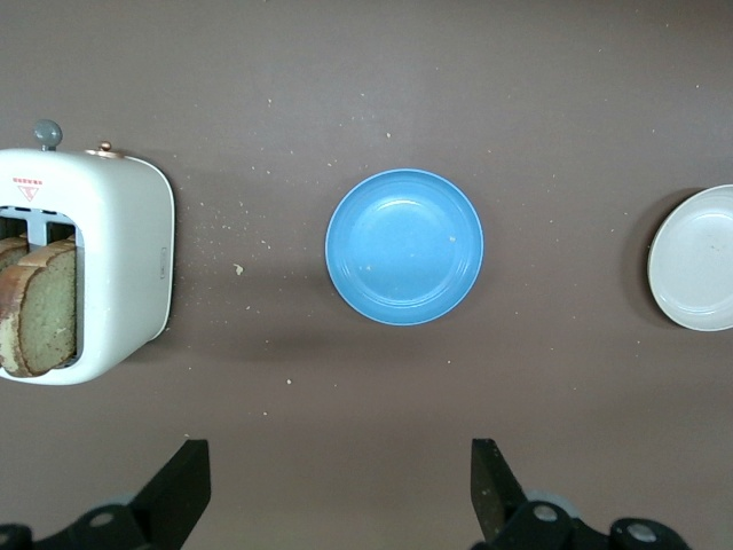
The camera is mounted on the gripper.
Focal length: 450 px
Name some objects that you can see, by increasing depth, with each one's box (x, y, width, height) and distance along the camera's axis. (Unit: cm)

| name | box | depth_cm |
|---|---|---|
| bread slice | [0, 239, 76, 138] | 35.6 |
| bread slice | [0, 237, 29, 35] | 38.3 |
| white toaster | [0, 121, 174, 264] | 41.6 |
| blue plate | [325, 168, 158, 157] | 57.4 |
| white plate | [648, 184, 85, 147] | 59.8 |

